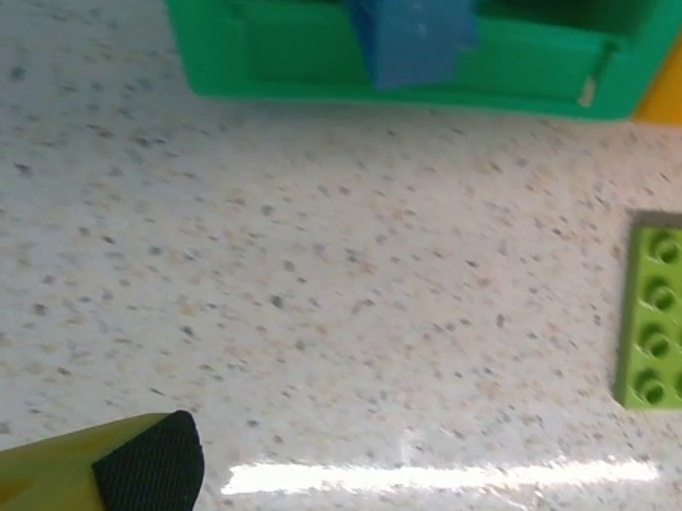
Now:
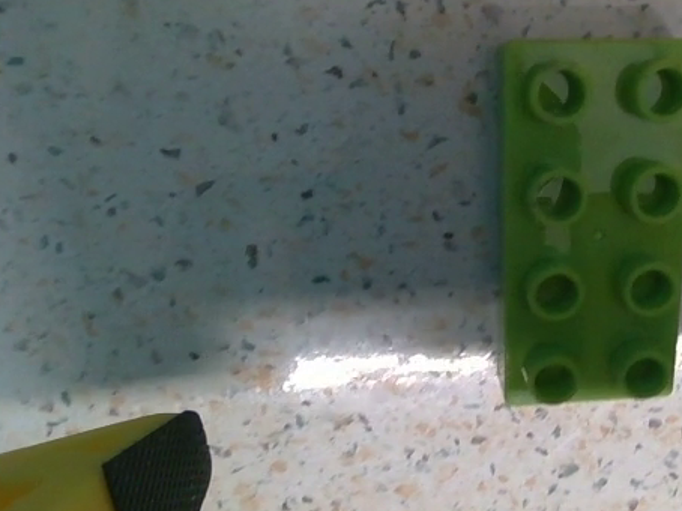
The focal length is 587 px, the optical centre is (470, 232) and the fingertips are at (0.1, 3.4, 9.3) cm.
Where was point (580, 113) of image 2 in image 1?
[675, 260]
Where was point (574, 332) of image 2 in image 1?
[666, 369]
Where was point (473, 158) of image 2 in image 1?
[613, 279]
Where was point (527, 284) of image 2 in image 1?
[645, 341]
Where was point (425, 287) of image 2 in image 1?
[582, 344]
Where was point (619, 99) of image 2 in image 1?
out of view
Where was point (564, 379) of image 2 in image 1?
[660, 393]
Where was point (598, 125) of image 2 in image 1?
out of view
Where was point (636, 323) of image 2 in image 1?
out of view
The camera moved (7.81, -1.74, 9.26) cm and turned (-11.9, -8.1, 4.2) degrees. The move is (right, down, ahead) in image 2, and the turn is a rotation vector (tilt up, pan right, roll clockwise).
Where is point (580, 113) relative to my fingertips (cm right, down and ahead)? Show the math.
Same point in image 1: (675, 260)
Lens distortion: small
Without the rotation = (675, 260) rotated by (11.9, 8.1, -4.2) degrees = (775, 115)
Disparity in x = 775 - 580 = 195 px
Pixels from centre = 775 - 470 = 305 px
Depth = (focal length * move right - pixels from centre * move ahead) / disparity = (587 * 7.81 - 305 * 9.26) / 195 = (4584.47 - 2824.3) / 195 = 1760.17 / 195 = 9.0 cm
Right of the camera = (x - centre x) * depth / focal length = (580 - 470) * 9.0 / 587 = 1.7 cm
Down from the camera = (y - centre y) * depth / focal length = (113 - 232) * 9.0 / 587 = -1.8 cm
Offset = (right, down, depth) - fingertips = (1.7, -1.8, 9.0) - (0.1, 3.4, 9.3) = (1.6, -5.2, -0.3) cm
Between the fingers? no
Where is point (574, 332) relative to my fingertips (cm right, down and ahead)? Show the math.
Same point in image 1: (666, 369)
Lens distortion: small
Without the rotation = (666, 369) rotated by (11.9, 8.1, -4.2) degrees = (763, 231)
Disparity in x = 763 - 574 = 189 px
Pixels from centre = 763 - 470 = 293 px
Depth = (focal length * move right - pixels from centre * move ahead) / disparity = (587 * 7.81 - 293 * 9.26) / 189 = (4584.47 - 2713.18) / 189 = 1871.29 / 189 = 9.9 cm
Right of the camera = (x - centre x) * depth / focal length = (574 - 470) * 9.9 / 587 = 1.8 cm
Down from the camera = (y - centre y) * depth / focal length = (332 - 232) * 9.9 / 587 = 1.7 cm
Offset = (right, down, depth) - fingertips = (1.8, 1.7, 9.9) - (0.1, 3.4, 9.3) = (1.7, -1.7, 0.6) cm
Between the fingers? maybe
